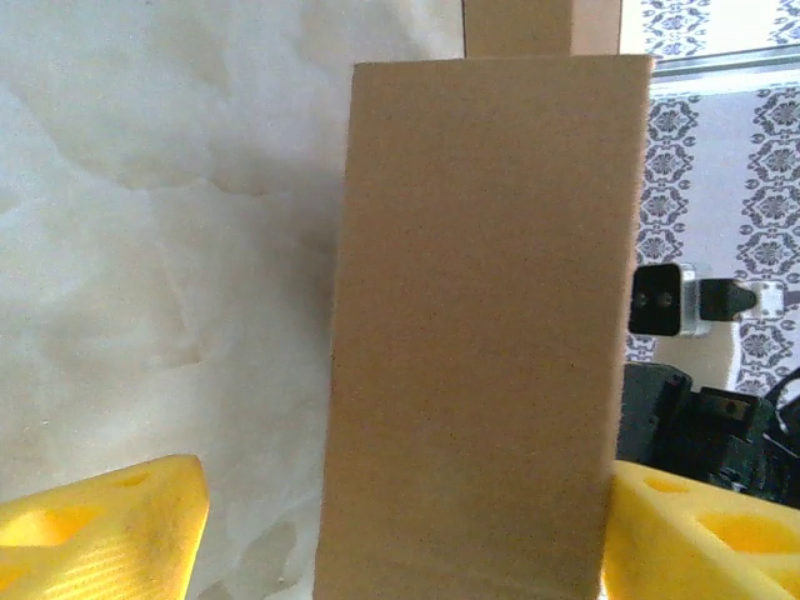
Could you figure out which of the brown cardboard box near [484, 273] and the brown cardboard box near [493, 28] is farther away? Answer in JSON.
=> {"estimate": "brown cardboard box near [493, 28]"}
